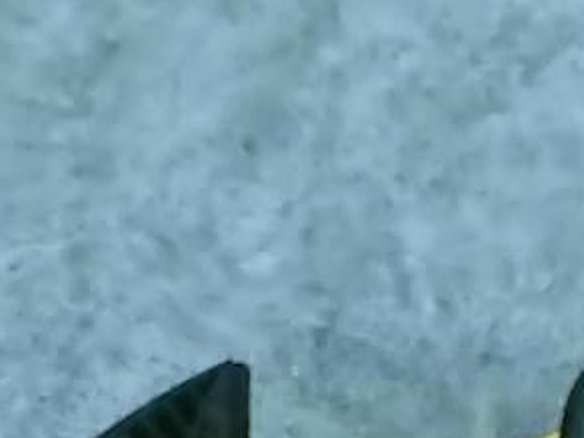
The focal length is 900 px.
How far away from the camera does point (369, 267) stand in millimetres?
130

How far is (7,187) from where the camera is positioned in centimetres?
13.0

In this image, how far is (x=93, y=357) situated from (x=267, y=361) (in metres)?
0.027

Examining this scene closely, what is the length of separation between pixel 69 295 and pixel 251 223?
30 millimetres

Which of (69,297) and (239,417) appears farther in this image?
(69,297)

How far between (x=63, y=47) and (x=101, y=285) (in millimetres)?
35

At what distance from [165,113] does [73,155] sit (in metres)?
0.015

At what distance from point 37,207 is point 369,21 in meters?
0.054

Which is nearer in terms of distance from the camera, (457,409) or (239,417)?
(239,417)

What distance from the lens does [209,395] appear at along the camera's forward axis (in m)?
0.112

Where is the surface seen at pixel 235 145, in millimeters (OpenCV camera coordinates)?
(-8, -10, 125)

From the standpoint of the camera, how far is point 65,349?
0.139 meters

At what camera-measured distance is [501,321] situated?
0.131 metres

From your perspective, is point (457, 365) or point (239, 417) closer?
point (239, 417)

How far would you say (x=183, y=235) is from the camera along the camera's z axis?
0.131 meters

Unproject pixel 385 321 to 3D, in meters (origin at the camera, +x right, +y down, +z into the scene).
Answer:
(0.014, 0.015, 0.133)

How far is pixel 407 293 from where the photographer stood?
13.1 centimetres

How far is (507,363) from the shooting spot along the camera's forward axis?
134mm

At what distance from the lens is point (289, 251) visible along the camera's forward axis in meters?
0.130

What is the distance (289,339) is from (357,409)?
0.051 ft

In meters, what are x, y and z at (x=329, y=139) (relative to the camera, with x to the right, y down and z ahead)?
(0.005, -0.011, 0.124)
